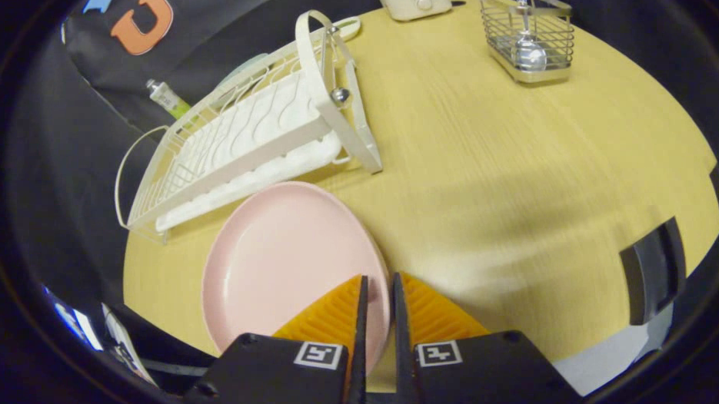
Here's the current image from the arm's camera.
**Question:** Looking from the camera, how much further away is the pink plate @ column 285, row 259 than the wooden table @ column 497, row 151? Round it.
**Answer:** Looks like 3 cm.

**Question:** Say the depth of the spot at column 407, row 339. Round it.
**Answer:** It's about 8 cm away.

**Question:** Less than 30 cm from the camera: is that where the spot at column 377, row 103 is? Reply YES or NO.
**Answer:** YES

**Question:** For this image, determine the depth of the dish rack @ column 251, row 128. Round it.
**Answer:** Its depth is about 33 cm.

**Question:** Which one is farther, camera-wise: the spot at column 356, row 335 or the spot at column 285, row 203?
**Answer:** The spot at column 285, row 203.

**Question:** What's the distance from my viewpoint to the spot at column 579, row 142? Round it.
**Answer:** I'd say 13 cm.

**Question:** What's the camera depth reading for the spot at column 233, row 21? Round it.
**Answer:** The spot at column 233, row 21 sits about 48 cm away.

